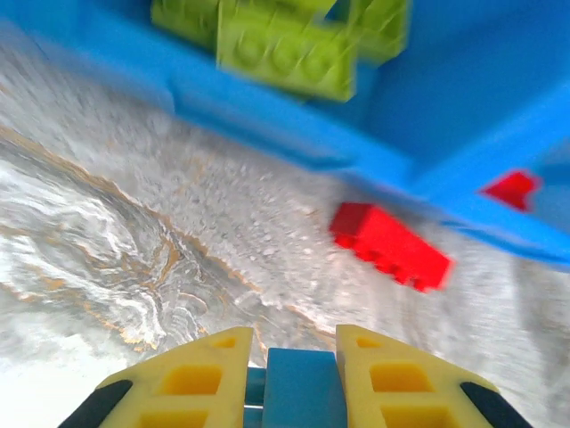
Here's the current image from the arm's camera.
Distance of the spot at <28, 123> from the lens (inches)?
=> 5.6 inches
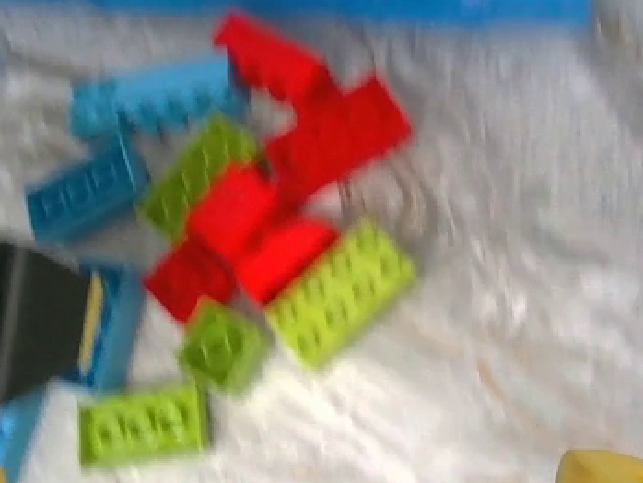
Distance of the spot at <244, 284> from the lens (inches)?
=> 12.4 inches
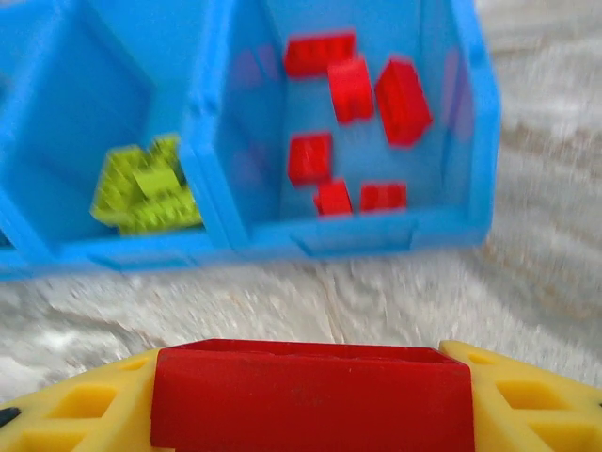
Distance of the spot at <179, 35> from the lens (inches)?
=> 13.4 inches
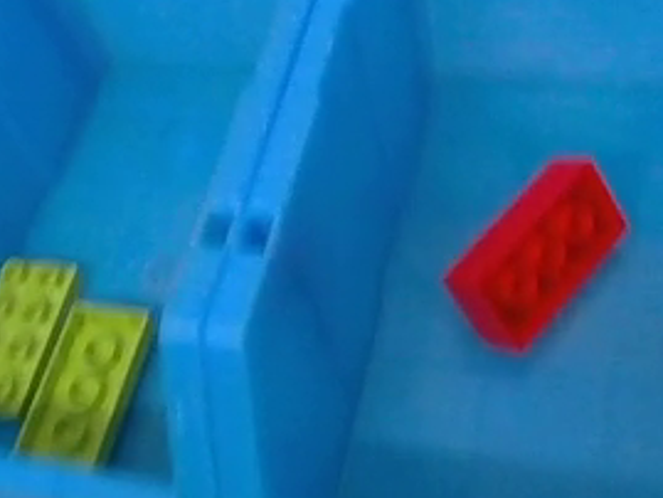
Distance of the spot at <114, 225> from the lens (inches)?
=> 15.7 inches
